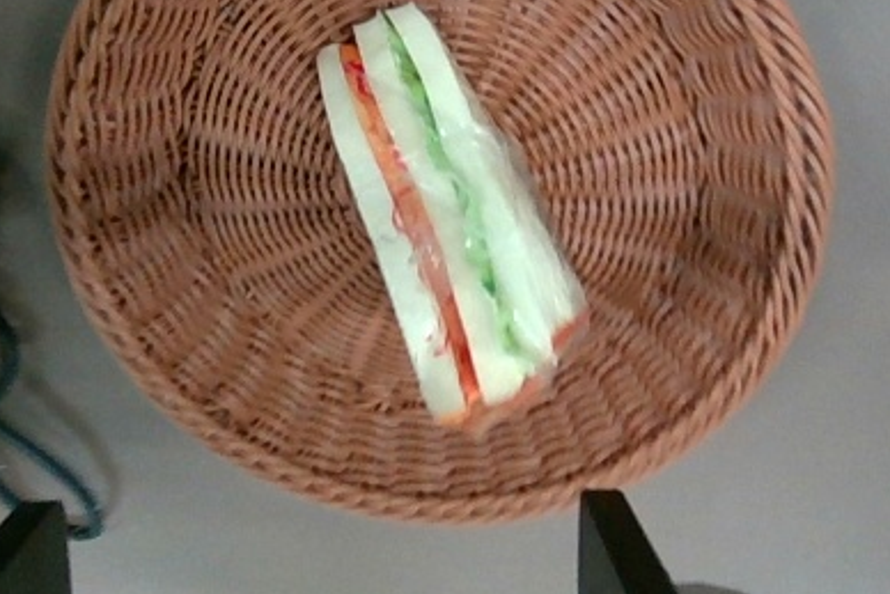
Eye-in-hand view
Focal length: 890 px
Q: I'm curious, which is larger in real life, the wicker basket near (615, 24) or the sandwich?
A: The wicker basket.
Q: what sideways direction should the wicker basket near (615, 24) move in to be centred in the image horizontally?
A: Left.
Q: To get to the wicker basket near (615, 24), does the sandwich need to travel up or down in the frame?
A: Up.
